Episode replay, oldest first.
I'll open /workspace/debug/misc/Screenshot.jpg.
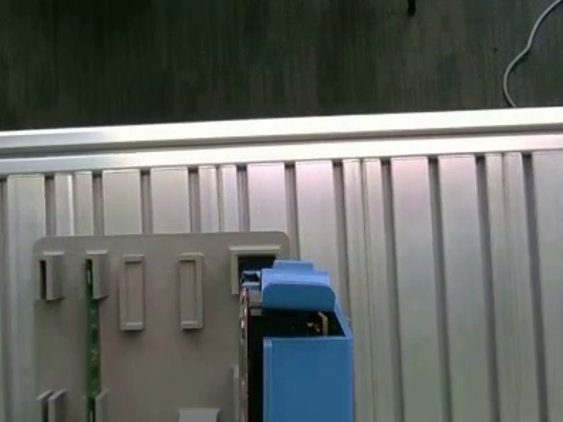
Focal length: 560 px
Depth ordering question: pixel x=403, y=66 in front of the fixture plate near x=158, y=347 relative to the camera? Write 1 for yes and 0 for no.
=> 0
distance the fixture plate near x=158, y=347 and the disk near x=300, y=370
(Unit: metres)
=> 0.35
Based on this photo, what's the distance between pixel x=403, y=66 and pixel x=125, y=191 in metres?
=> 1.02
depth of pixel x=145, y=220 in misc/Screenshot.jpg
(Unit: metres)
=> 0.46
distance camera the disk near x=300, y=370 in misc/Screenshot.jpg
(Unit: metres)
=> 0.12
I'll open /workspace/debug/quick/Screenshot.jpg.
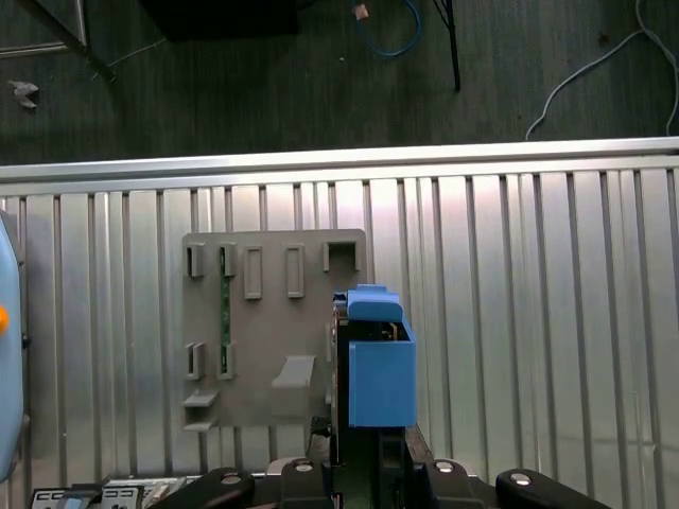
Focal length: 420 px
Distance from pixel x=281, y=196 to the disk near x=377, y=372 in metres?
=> 0.38
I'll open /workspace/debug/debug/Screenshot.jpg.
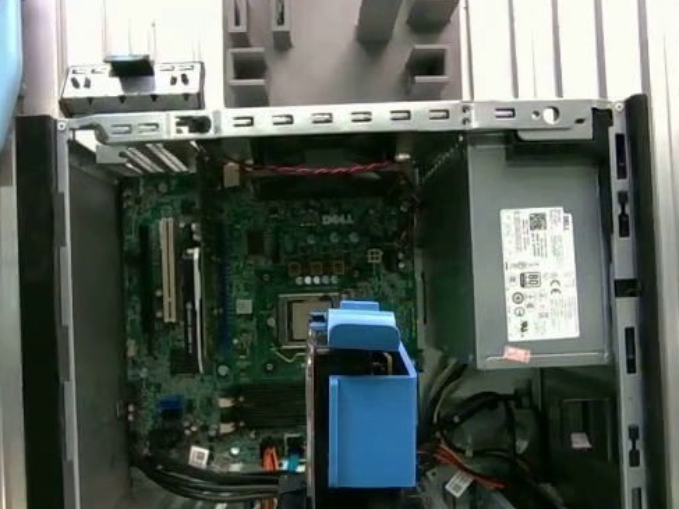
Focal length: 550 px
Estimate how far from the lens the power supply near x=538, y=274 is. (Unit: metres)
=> 0.33
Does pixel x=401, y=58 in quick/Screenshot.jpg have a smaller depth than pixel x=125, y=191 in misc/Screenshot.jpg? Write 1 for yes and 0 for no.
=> 0
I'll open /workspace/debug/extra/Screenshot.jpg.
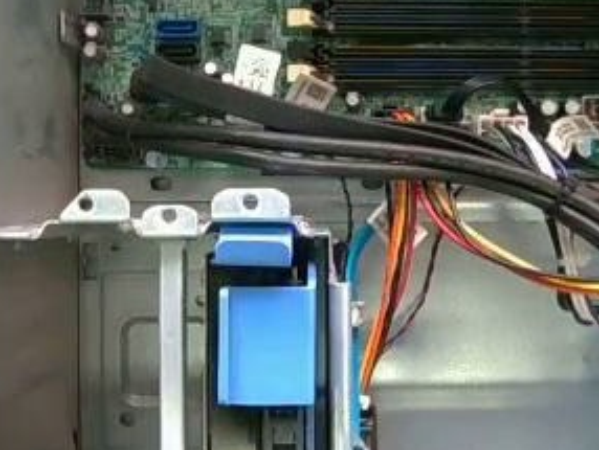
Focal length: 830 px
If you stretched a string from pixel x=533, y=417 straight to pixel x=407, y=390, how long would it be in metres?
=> 0.05
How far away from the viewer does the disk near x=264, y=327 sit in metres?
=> 0.18
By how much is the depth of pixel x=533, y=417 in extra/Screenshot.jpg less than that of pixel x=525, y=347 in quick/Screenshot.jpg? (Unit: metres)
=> 0.14
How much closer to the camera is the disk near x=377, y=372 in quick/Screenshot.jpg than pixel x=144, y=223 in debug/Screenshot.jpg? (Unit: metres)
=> 0.34
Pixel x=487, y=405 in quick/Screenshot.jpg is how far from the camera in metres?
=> 0.48
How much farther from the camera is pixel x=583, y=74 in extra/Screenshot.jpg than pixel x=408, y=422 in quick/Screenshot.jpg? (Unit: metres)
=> 0.19
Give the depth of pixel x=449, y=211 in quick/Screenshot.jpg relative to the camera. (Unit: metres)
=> 0.48
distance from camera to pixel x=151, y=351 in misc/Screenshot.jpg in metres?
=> 0.44
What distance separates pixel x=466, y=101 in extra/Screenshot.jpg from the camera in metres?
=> 0.31
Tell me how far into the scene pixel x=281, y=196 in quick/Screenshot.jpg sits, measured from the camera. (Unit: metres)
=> 0.48
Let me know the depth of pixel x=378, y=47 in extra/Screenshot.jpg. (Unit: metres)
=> 0.32
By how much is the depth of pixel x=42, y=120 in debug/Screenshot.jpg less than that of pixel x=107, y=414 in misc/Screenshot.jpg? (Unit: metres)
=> 0.13
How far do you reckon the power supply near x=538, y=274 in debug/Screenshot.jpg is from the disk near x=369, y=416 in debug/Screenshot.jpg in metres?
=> 0.24
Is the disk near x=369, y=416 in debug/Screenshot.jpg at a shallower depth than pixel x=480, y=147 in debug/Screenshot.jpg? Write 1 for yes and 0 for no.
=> 1
